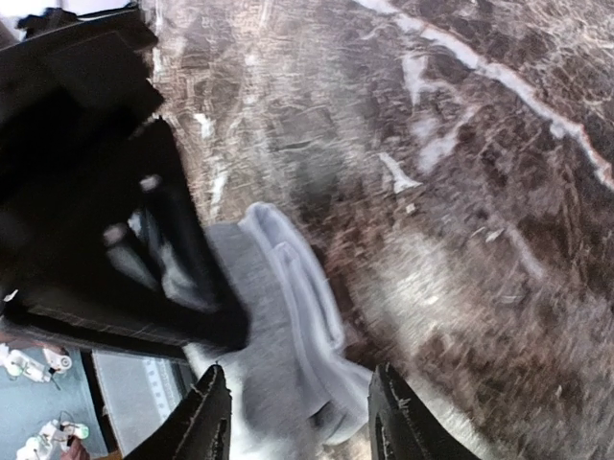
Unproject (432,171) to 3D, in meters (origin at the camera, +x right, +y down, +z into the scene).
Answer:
(0.042, -0.018, 0.096)

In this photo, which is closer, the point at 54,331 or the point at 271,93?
the point at 54,331

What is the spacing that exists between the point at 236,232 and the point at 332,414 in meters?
0.09

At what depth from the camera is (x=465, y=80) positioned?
0.281ft

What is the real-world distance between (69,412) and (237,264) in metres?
0.95

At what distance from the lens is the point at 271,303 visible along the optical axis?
124mm

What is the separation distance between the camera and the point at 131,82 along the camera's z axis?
0.220 feet

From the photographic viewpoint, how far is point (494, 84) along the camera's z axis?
0.260ft

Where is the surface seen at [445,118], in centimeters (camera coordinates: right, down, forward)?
(4.6, -3.5, 9.2)

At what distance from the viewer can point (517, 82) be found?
7.4 centimetres

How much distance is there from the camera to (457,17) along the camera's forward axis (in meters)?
0.09

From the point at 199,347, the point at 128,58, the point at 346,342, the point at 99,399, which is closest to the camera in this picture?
the point at 128,58

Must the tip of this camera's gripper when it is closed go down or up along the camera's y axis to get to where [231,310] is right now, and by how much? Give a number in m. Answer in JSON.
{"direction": "up", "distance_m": 0.025}

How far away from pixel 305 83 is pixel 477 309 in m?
0.11

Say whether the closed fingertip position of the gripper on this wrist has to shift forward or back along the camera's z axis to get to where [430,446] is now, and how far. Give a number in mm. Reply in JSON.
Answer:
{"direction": "back", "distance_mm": 39}

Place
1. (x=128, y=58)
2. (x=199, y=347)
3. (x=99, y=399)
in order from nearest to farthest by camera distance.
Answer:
(x=128, y=58)
(x=199, y=347)
(x=99, y=399)

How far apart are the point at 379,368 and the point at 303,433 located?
0.160 ft

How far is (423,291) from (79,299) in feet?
0.32

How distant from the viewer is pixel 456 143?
0.09 metres

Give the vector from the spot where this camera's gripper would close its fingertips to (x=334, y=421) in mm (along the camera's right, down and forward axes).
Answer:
(15, 28, 28)

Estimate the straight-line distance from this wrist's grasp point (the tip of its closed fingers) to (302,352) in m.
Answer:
0.03

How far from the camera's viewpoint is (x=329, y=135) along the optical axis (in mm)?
125

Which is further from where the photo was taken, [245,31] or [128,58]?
[245,31]

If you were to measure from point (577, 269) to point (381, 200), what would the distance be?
0.220ft

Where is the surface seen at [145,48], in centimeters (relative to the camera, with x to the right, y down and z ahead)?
(-4.0, -4.8, 7.1)

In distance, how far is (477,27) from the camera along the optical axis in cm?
8.0

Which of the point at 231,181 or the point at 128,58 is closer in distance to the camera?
the point at 128,58
